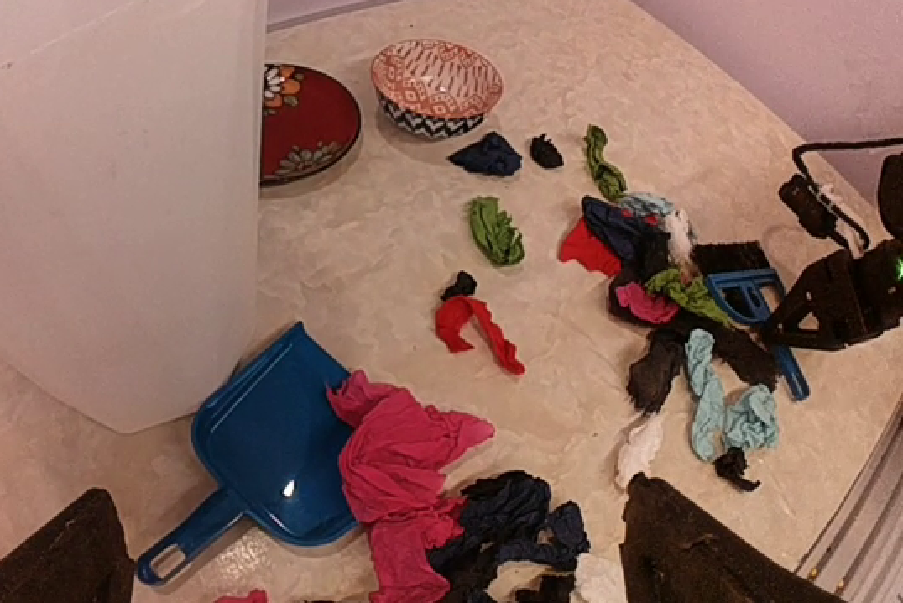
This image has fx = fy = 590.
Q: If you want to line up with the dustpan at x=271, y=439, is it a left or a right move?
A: left
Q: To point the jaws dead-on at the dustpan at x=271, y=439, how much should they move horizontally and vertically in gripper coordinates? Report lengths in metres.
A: 0.060 m left; 0.181 m down
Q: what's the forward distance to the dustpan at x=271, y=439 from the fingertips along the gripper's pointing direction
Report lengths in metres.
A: 0.195 m
